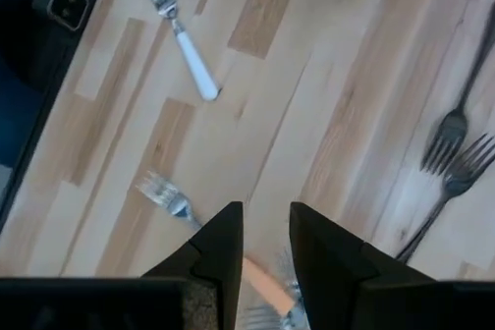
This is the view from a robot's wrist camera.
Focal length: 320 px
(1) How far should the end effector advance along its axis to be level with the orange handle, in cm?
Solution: 15.1 centimetres
